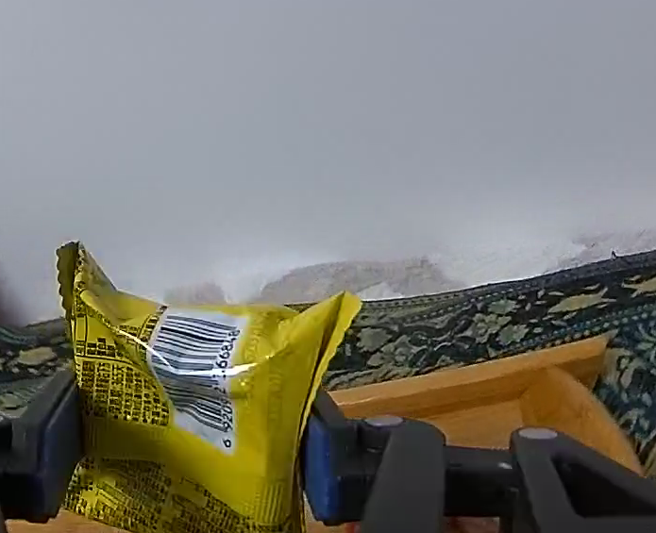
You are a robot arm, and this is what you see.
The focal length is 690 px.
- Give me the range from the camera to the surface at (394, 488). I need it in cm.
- approx. 8.2 cm
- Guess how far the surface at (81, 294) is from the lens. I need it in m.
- approx. 0.128 m
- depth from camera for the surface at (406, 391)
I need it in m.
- approx. 0.311 m
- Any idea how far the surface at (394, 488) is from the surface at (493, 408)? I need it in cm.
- approx. 23.8 cm
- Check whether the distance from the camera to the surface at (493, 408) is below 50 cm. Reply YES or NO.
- YES
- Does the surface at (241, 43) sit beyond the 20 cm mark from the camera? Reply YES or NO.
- YES
